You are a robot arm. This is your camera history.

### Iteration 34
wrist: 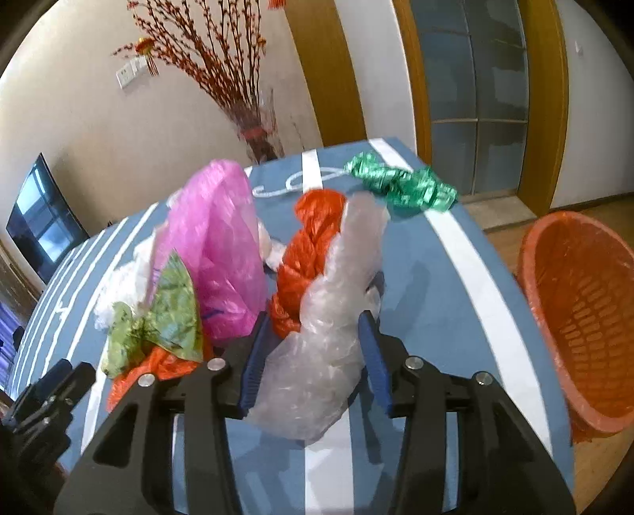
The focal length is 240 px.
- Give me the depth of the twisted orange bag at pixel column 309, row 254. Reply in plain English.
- The twisted orange bag at pixel column 309, row 254 sits about 16.7 cm away.
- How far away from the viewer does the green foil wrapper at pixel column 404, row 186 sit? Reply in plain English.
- That's 25.8 cm.
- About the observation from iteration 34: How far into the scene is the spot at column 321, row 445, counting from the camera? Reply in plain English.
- I'd say 11.3 cm.
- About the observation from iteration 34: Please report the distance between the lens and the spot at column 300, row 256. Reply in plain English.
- 16.7 cm or so.

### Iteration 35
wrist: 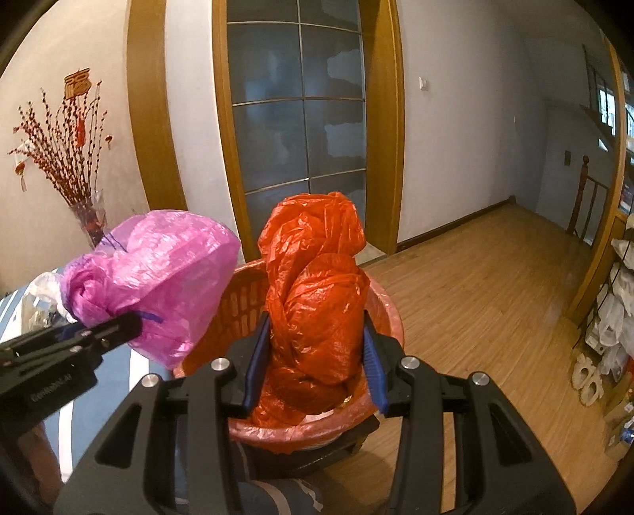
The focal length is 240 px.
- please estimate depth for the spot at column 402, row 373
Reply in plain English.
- I'd estimate 7.1 cm.
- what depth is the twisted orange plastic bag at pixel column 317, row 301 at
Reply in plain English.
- Approximately 10.0 cm.

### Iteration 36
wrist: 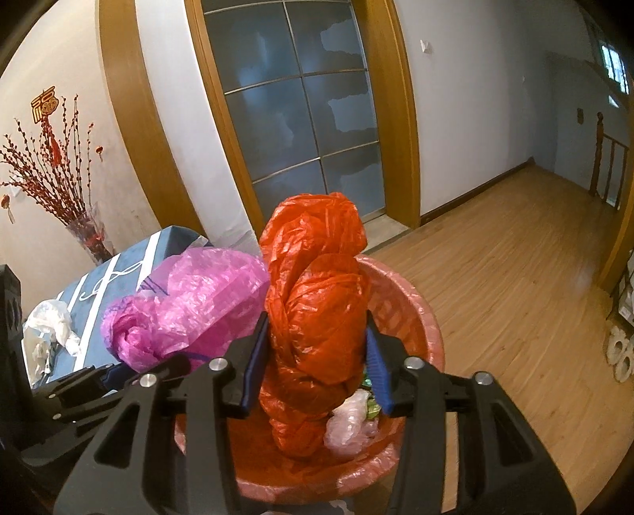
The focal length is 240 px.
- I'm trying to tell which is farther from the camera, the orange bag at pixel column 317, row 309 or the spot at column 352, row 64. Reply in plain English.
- The spot at column 352, row 64 is farther.

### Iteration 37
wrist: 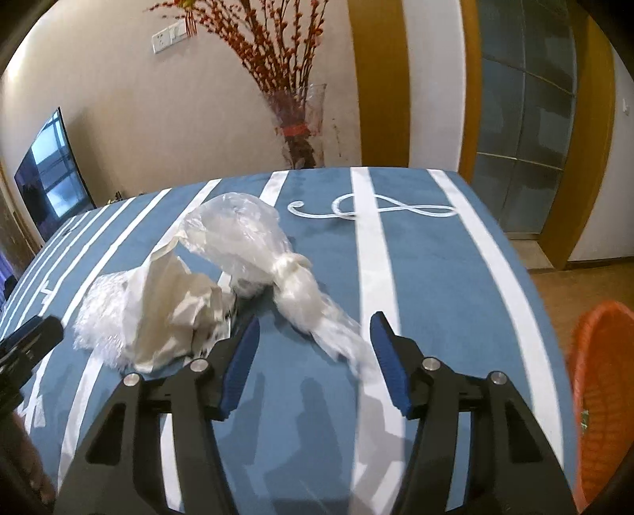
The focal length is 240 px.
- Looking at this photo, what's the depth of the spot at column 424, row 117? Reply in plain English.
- The camera is 62.5 cm from the spot at column 424, row 117.
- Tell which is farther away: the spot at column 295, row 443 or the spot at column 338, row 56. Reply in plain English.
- The spot at column 338, row 56 is the more distant one.
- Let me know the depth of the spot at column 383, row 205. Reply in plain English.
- 28.4 cm from the camera.
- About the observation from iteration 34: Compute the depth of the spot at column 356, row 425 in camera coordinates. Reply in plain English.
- It's 11.8 cm away.
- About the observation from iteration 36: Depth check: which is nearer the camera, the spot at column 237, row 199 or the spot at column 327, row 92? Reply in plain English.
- The spot at column 237, row 199 is closest.
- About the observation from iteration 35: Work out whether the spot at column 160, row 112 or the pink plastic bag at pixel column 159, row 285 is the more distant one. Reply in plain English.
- The spot at column 160, row 112 is further.
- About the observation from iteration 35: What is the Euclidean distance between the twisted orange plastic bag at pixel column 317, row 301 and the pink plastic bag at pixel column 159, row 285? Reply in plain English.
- My estimate is 10.2 cm.
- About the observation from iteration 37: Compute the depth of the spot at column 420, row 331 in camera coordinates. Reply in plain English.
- Looks like 15.9 cm.
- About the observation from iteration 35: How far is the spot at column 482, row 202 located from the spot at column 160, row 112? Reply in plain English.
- The distance is about 284.4 cm.
